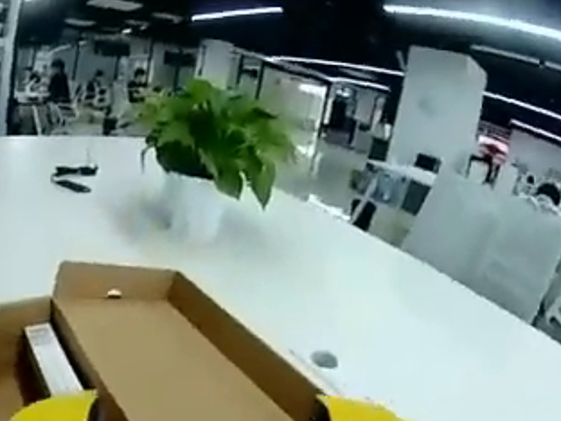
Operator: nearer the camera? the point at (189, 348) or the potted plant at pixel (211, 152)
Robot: The point at (189, 348).
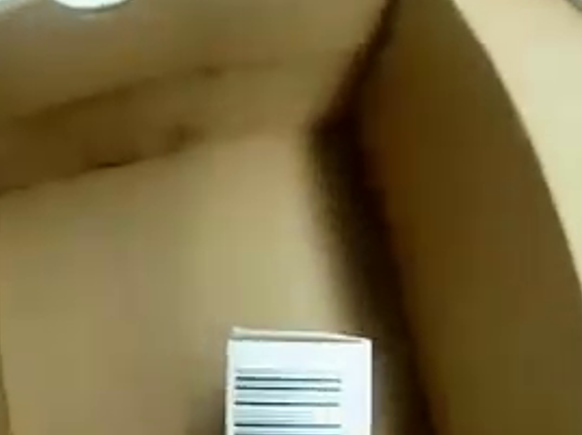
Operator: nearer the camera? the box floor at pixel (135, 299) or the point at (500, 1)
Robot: The point at (500, 1).
